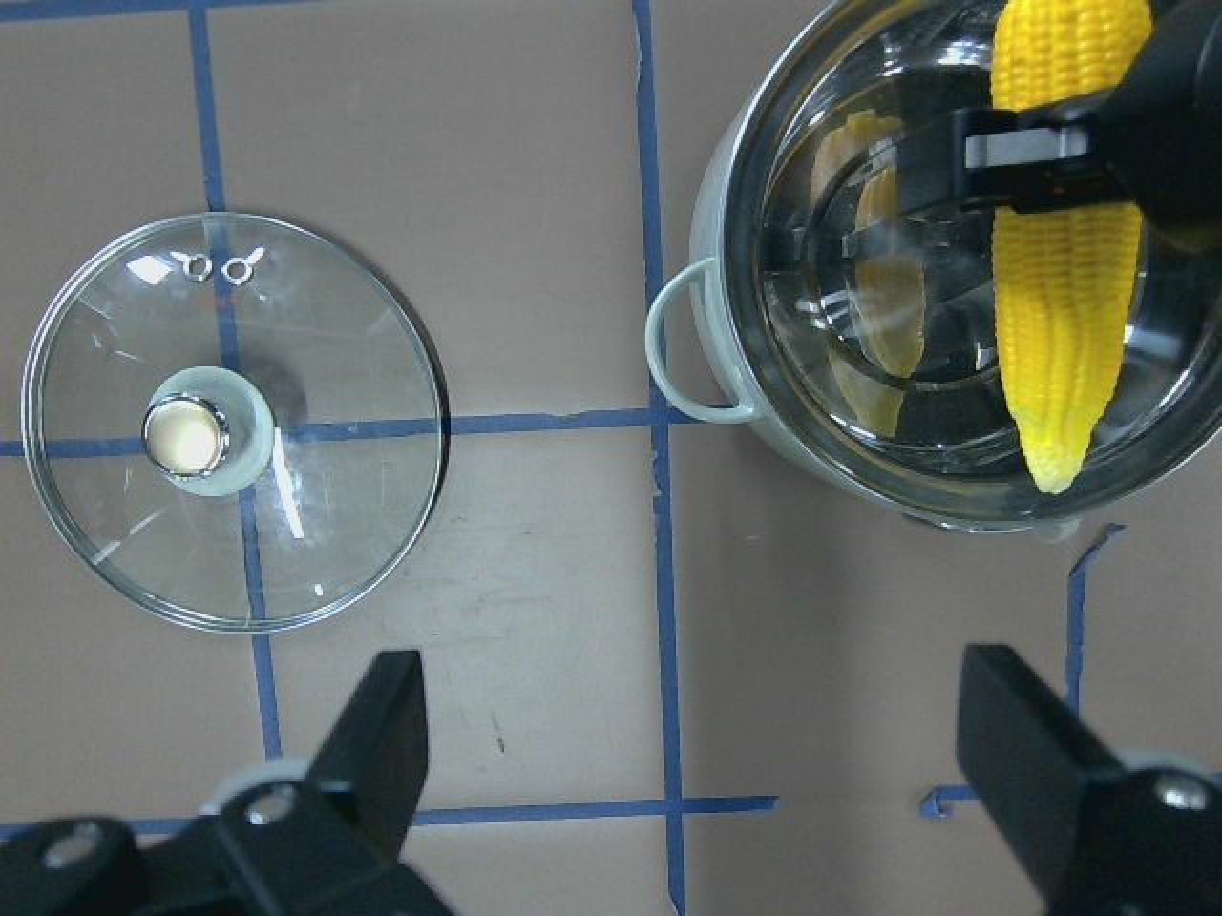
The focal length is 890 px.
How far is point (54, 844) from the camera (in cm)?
9.1
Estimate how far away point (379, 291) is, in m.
0.494
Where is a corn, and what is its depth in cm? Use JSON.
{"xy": [1062, 266], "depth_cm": 30.3}
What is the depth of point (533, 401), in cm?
50.5
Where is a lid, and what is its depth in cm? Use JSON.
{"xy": [231, 399], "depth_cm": 45.8}
